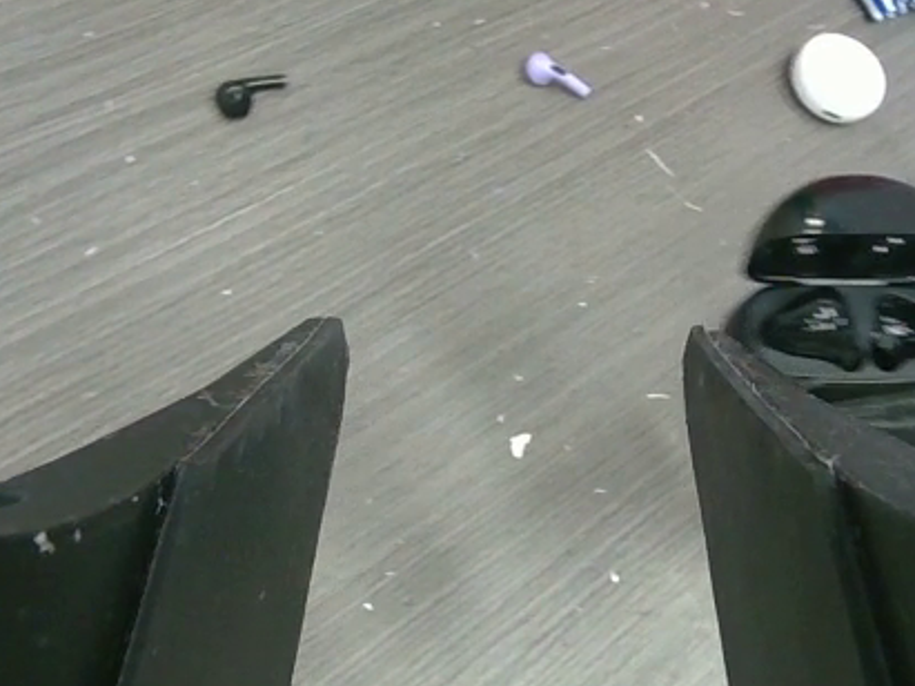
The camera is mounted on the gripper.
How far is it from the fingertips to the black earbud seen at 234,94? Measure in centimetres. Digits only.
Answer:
26.2
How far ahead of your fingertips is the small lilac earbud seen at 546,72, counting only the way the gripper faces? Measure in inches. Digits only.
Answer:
9.5
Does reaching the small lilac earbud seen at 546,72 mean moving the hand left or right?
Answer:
right
